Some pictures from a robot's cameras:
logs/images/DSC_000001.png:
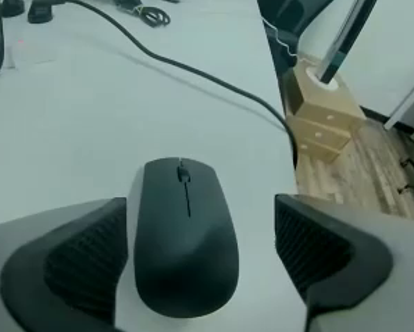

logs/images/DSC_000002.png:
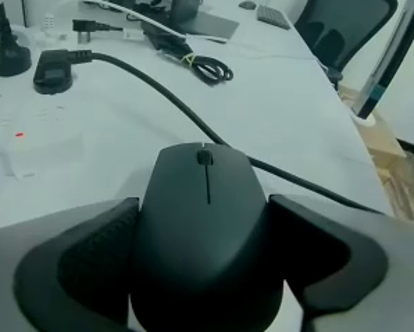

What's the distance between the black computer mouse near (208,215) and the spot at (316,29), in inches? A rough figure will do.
Best guess: 48 in.

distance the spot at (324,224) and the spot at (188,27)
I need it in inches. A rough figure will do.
Estimated: 18 in.

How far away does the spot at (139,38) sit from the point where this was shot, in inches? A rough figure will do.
Roughly 11 in.

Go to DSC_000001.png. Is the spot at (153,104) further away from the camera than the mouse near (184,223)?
yes

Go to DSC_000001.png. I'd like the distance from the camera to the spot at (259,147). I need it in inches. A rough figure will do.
I'd say 8 in.

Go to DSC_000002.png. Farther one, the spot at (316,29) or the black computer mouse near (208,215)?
The more distant is the spot at (316,29).

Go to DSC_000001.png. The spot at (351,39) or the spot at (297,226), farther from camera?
Farther: the spot at (351,39)

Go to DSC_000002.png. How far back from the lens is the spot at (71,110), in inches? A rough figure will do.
About 6 in from the camera.

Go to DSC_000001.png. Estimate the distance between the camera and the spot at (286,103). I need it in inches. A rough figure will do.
Maybe 45 in.

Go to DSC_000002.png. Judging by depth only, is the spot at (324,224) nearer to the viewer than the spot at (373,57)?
yes

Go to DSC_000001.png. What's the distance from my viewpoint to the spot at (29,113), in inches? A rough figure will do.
6 in.

